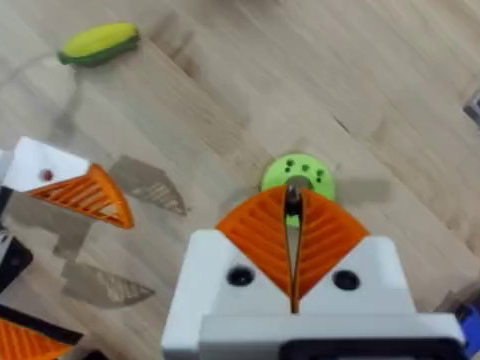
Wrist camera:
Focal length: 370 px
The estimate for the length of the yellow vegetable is 0.099 metres.
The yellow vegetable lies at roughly 0.420 metres from the camera.
